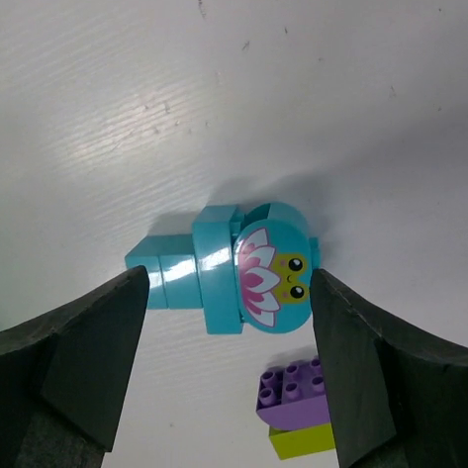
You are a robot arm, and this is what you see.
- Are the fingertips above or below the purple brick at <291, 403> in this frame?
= above
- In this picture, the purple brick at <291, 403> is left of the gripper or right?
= right
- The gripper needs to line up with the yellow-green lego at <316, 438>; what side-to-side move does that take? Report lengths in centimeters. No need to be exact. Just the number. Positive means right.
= +5
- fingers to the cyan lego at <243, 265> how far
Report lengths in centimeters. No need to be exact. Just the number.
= 5
